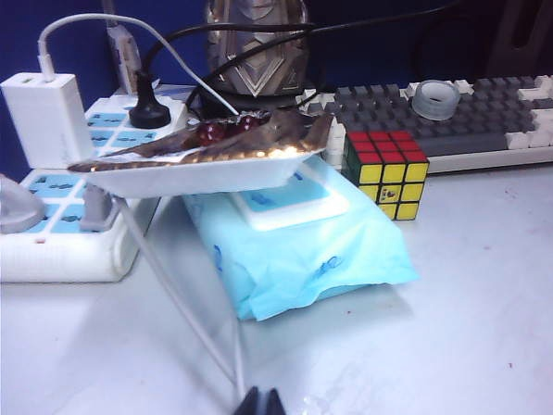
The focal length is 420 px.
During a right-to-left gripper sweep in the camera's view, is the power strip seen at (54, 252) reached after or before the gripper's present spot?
After

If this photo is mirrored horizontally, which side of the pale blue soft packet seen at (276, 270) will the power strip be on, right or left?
Right

